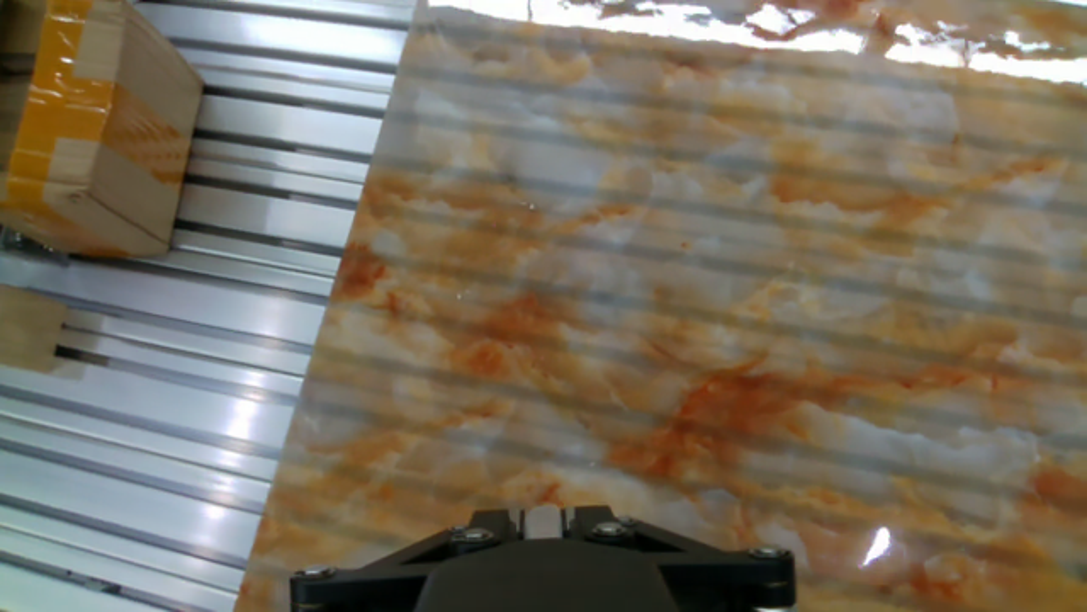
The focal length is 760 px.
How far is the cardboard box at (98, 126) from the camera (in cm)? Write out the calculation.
Physical span ≈ 12.5 cm
Edges: (22, 108), (189, 148)
Span in pixels = √((189 − 22)² + (148 − 108)²) = 172 px
Distance = focal length × physical span ÷ span in pixels = 760 × 12.5 ÷ 172 = 55.2 cm
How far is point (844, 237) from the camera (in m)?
0.553
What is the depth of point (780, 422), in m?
0.529
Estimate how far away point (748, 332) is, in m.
0.547
